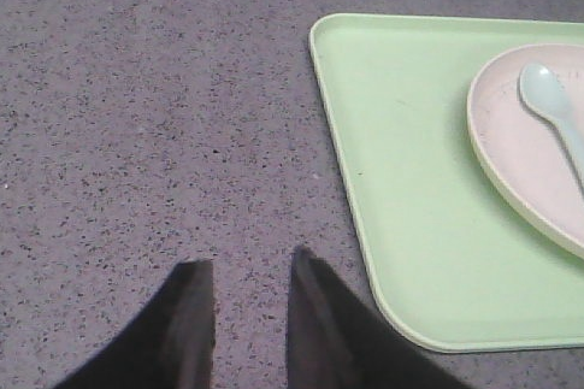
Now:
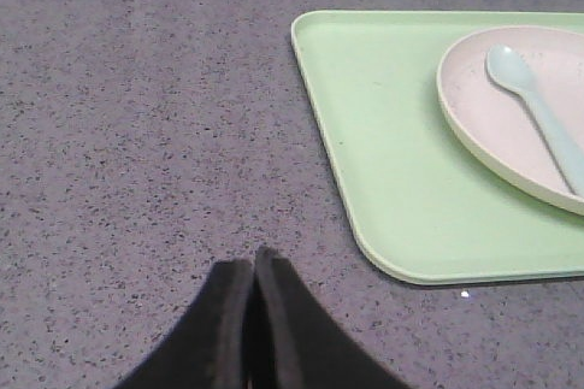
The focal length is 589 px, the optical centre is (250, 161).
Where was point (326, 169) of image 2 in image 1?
[343, 204]
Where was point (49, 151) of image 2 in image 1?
[44, 174]
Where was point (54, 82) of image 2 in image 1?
[51, 89]
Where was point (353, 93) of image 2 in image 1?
[374, 113]
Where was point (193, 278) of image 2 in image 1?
hidden
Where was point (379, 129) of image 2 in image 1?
[401, 158]
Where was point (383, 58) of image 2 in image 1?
[408, 71]
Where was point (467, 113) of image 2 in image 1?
[496, 143]
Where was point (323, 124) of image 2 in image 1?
[342, 154]
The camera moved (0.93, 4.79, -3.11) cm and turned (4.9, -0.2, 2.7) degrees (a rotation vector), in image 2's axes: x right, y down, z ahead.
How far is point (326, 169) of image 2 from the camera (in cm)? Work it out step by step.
Same point in image 1: (343, 204)
Lens distortion: small
Without the rotation = (343, 204) rotated by (-4.9, 0.2, -2.7) degrees = (349, 251)
Shift in y = 251 - 169 = 82 px
Pixels from centre = 251 - 161 = 90 px
Depth = (focal length * move down - pixels from centre * move ahead) / shift = (589 * 4.79 - 90 * (-3.11)) / 82 = (2821.31 - (-279.9)) / 82 = 3101.21 / 82 = 37.8 cm
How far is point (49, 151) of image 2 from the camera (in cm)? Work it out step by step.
Same point in image 1: (44, 174)
Lens distortion: small
Without the rotation = (44, 174) rotated by (-4.9, 0.2, -2.7) degrees = (47, 234)
Shift in y = 234 - 151 = 83 px
Pixels from centre = 234 - 161 = 73 px
Depth = (focal length * move down - pixels from centre * move ahead) / shift = (589 * 4.79 - 73 * (-3.11)) / 83 = (2821.31 - (-227.03)) / 83 = 3048.34 / 83 = 36.7 cm
